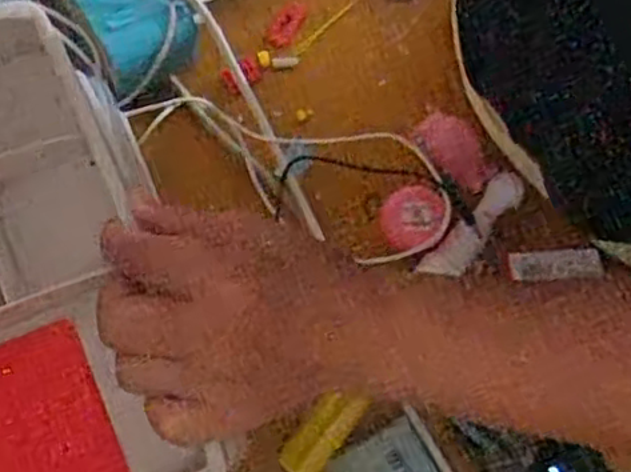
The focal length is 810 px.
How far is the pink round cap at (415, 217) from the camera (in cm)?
55.7
